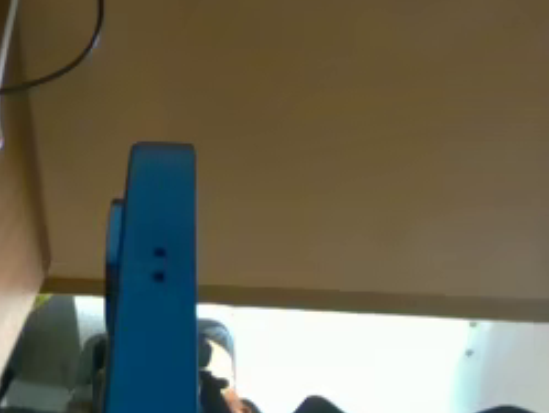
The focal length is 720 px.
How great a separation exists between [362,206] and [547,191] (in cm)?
22.7

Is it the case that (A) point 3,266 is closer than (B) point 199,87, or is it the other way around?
(A) point 3,266

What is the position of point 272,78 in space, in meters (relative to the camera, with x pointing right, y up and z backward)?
(-0.005, 0.160, -0.899)

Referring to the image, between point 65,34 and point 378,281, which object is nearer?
point 65,34

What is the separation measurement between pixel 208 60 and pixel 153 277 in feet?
2.705

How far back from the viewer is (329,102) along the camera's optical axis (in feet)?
2.986

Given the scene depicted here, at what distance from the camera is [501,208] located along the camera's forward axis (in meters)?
0.969

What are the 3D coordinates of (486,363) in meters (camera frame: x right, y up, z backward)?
(0.768, -0.576, -2.834)

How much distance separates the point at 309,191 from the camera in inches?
37.94

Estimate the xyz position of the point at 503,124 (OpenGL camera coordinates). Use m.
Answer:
(0.275, 0.101, -0.920)

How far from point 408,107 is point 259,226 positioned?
250 millimetres

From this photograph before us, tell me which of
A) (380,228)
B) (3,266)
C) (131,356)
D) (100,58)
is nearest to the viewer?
(131,356)

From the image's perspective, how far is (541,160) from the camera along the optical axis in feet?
3.082

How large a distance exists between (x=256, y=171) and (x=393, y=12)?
26.1 cm

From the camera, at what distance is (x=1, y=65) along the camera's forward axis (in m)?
0.816

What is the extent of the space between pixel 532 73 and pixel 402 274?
12.07 inches

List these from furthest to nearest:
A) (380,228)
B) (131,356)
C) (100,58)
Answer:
(380,228) > (100,58) > (131,356)

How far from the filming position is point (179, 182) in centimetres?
10.7

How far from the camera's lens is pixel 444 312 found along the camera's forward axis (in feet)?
3.380

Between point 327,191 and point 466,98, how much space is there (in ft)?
0.672

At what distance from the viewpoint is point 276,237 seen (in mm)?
996

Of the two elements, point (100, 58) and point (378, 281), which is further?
point (378, 281)

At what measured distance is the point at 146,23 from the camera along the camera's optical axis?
0.874m
